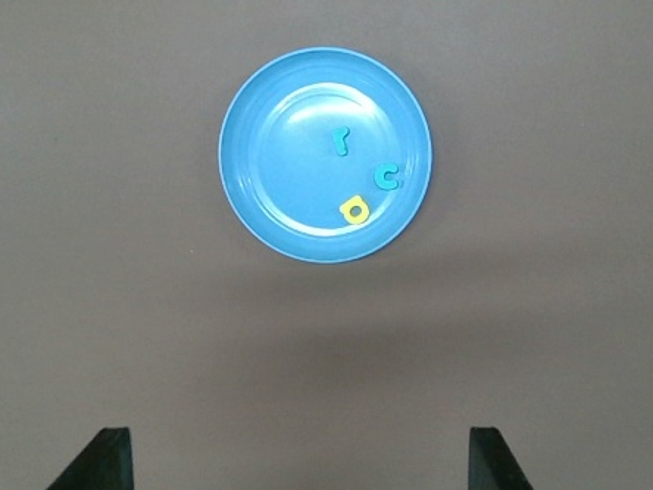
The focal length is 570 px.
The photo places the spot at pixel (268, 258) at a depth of 57.1 cm.
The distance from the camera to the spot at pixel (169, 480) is 63.0 cm.
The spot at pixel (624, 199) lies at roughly 52.9 cm from the camera.
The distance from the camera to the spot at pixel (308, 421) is 60.1 cm.
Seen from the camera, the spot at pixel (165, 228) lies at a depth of 57.5 cm.
